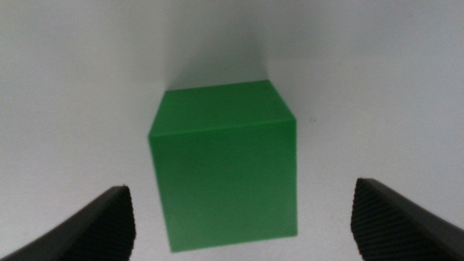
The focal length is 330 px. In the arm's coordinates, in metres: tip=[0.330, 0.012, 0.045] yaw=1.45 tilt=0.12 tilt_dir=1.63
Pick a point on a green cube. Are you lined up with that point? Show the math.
Green cube: pixel (225, 166)
Spot straight below the gripper: (247, 220)
Error right in the image ≈ -0.008 m
Error up in the image ≈ 0.025 m
Image right, in the arm's axes = (cos(yaw), sin(yaw)) = (cos(1.45), sin(1.45)) = (0.121, 0.993)
Image up, in the arm's axes = (-sin(yaw), cos(yaw)) = (-0.993, 0.121)
Move = error right * image right + error up * image up = -0.008 * (0.121, 0.993) + 0.025 * (-0.993, 0.121) = (-0.026, -0.005) m
New position = tip + move = (0.330, 0.012) + (-0.026, -0.005) = (0.304, 0.007) m
Length of the move = sqrt((-0.026)^2 + (-0.005)^2) = 0.026 m
Lined up (within 0.02 m)? 0.026 >= 0.02, so no
